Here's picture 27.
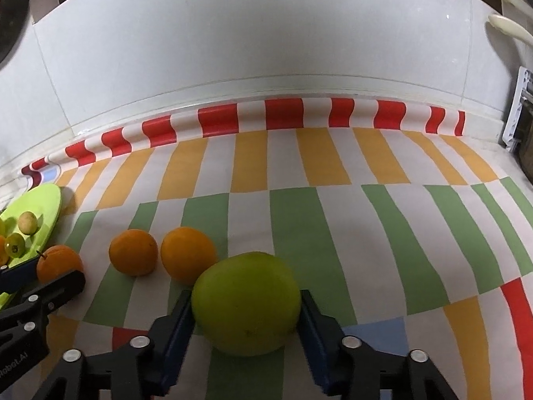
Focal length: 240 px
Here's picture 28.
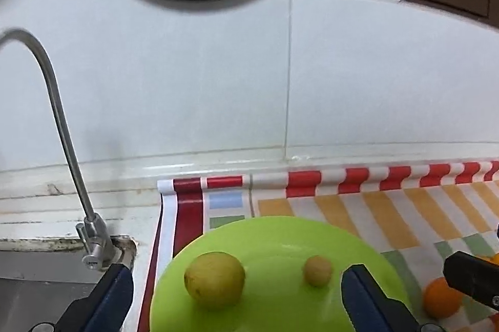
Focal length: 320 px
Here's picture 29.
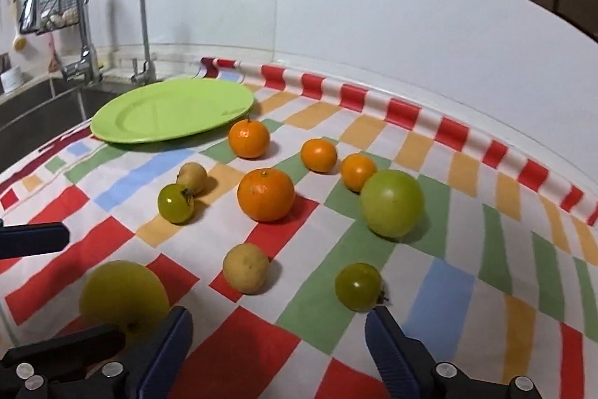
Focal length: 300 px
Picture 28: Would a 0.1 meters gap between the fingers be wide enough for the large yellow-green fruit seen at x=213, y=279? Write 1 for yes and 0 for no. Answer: 1
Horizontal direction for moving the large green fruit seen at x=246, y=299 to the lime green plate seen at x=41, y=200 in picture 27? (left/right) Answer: left
